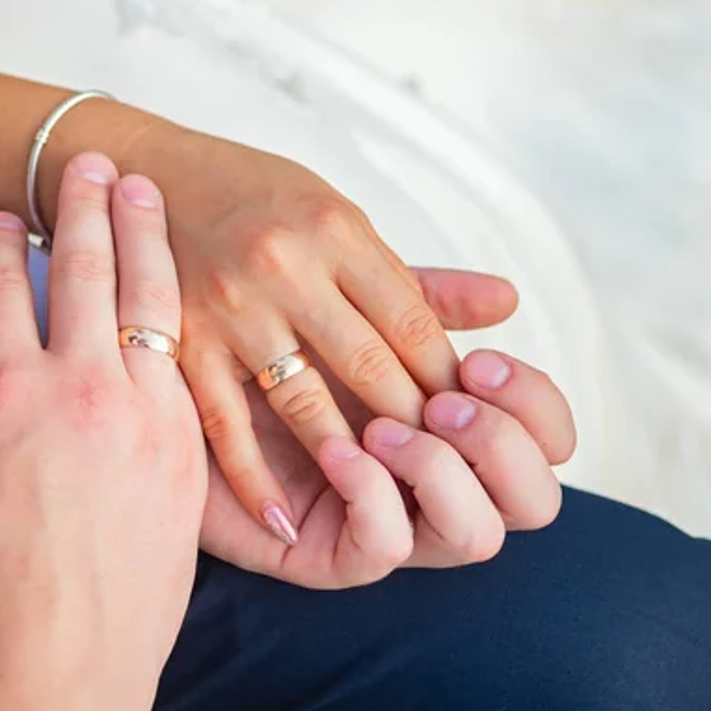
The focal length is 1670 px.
The silver bracelet sits 570 millimeters from the camera.
Behind the surface at (25,594), at a greater camera distance, sits the surface at (568,525), by 90 millimeters.
The surface at (509,510) is at a depth of 517 millimeters.
The surface at (499,447) is at a depth of 508 millimeters.
The actual distance between the surface at (25,594) and the silver bracelet at (38,160) is close to 169 millimeters.
